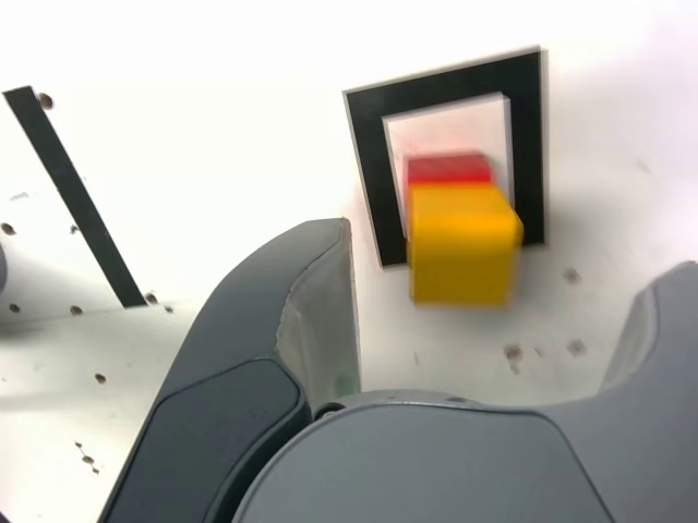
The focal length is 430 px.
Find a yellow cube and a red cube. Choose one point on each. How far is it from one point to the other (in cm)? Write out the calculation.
Yellow cube: at (465, 241), depth ≈ 16.4 cm
Red cube: at (448, 170), depth ≈ 20.3 cm
Gap across the image ≈ 3.6 cm
Depth gap = 20.3 - 16.4 = 3.9 cm
Distance = sqrt(gap across the image^2 + depth gap^2) = sqrt(3.6^2 + 3.9^2) = 5.3 cm
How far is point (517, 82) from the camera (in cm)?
20.7
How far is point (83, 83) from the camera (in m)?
0.23
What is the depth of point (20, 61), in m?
0.23
